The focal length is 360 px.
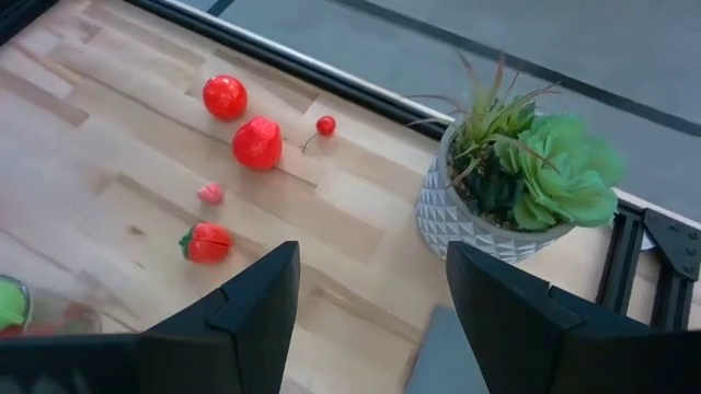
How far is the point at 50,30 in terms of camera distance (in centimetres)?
53.1

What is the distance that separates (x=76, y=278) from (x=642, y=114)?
198.7cm

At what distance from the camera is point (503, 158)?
10.40 inches

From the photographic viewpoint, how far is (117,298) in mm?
372

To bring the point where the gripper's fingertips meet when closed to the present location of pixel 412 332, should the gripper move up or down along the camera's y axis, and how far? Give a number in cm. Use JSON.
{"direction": "down", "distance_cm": 12.1}

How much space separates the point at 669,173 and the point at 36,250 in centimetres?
192.1

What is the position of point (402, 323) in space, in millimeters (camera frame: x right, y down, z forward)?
(56, 131, 365)

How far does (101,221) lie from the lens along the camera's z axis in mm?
407

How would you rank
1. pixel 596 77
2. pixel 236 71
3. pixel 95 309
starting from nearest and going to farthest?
1. pixel 95 309
2. pixel 236 71
3. pixel 596 77

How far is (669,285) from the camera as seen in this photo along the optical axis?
14.40 inches

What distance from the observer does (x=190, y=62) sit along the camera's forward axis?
1.653 feet

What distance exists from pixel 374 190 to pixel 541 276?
0.676 ft

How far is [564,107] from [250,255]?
5.289ft

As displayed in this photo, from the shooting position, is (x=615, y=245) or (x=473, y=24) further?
(x=473, y=24)

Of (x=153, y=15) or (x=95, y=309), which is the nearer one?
(x=95, y=309)

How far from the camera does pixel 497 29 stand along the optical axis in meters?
1.722

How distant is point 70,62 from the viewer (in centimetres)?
50.5

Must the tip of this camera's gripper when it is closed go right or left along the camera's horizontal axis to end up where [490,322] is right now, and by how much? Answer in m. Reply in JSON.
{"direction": "right", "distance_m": 0.022}

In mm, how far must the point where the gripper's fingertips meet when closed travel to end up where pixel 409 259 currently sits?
293

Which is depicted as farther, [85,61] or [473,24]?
[473,24]

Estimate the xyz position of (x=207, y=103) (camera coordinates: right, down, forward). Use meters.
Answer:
(-0.175, -0.114, 0.441)

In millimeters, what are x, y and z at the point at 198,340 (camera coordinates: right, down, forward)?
(-19, 19, 45)

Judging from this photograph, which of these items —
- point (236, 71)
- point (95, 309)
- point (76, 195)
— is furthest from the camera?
point (236, 71)

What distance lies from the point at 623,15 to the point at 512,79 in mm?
760

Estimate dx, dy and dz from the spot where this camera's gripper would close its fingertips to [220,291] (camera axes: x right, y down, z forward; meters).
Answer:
(-0.036, 0.001, -0.038)

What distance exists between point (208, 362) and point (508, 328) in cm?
6.0

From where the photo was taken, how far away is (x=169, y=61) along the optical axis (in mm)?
505
